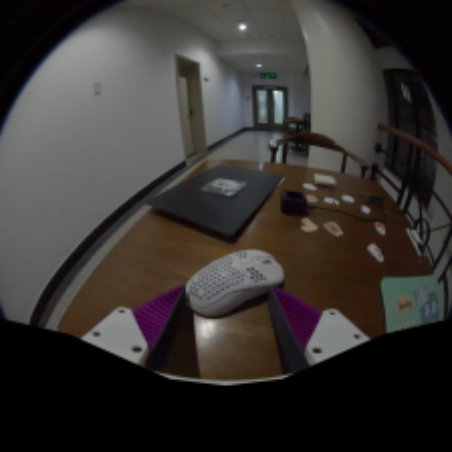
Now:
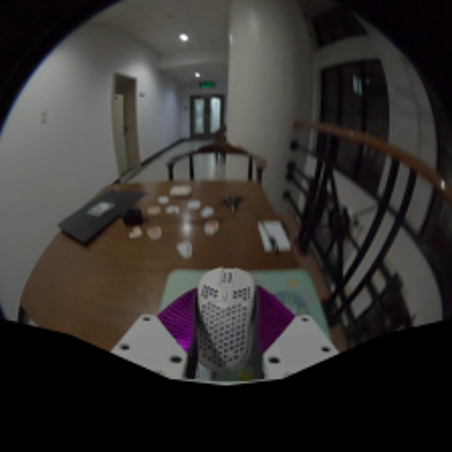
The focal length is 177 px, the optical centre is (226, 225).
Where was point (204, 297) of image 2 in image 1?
out of view
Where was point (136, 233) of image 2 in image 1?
[310, 226]
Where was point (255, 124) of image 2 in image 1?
[343, 120]
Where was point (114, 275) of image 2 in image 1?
[315, 291]
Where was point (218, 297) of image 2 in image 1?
out of view
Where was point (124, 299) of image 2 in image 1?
hidden
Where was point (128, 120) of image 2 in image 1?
[193, 103]
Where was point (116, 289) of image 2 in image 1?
hidden
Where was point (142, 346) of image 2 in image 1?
out of view
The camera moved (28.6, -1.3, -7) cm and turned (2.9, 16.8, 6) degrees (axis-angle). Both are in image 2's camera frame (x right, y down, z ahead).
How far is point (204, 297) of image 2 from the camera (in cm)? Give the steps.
Same point in image 1: out of view, so can't triangulate
Depth ~ 14.3 cm
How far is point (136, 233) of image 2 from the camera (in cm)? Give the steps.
Same point in image 1: (310, 226)
Lens distortion: too large to triangulate
Depth ~ 40.5 cm
